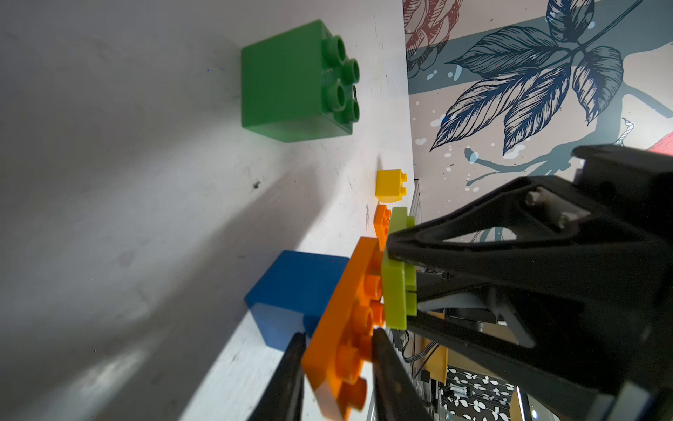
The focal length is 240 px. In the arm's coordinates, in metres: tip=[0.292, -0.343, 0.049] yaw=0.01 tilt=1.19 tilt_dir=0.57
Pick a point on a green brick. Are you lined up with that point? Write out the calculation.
Green brick: at (300, 73)
Going straight down, the gripper lands at: (276, 325)
Error right in the picture ≈ -0.017 m, ignoring height (the point only appears right of the landing spot because of the viewpoint)
Error up in the picture ≈ 0.095 m
Picture right, in the arm's axes = (cos(yaw), sin(yaw)) = (cos(0.01), sin(0.01)) = (1.000, 0.010)
Picture up, in the arm's axes = (-sin(yaw), cos(yaw)) = (-0.010, 1.000)
Move = error right · picture right + error up · picture up = -0.017 · (1.000, 0.010) + 0.095 · (-0.010, 1.000) = (-0.018, 0.095) m
New position = tip + move = (0.292, -0.343) + (-0.018, 0.095) = (0.274, -0.248) m
Distance to move = √((-0.018)² + 0.095²) = 0.097 m
Lined up (within 0.02 m)? 0.097 ≥ 0.02, so no
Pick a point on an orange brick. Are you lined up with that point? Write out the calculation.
Orange brick: at (340, 348)
Going straight down, the gripper lands at: (276, 325)
Error right in the picture ≈ -0.019 m, ignoring height (the point only appears right of the landing spot because of the viewpoint)
Error up in the picture ≈ 0.007 m, ignoring height (the point only appears below the landing spot because of the viewpoint)
Picture right, in the arm's axes = (cos(yaw), sin(yaw)) = (cos(0.01), sin(0.01)) = (1.000, 0.010)
Picture up, in the arm's axes = (-sin(yaw), cos(yaw)) = (-0.010, 1.000)
Move = error right · picture right + error up · picture up = -0.019 · (1.000, 0.010) + 0.007 · (-0.010, 1.000) = (-0.019, 0.007) m
New position = tip + move = (0.292, -0.343) + (-0.019, 0.007) = (0.273, -0.336) m
Distance to move = √((-0.019)² + 0.007²) = 0.02025 m
Lined up (within 0.02 m)? 0.02025 ≥ 0.02, so no
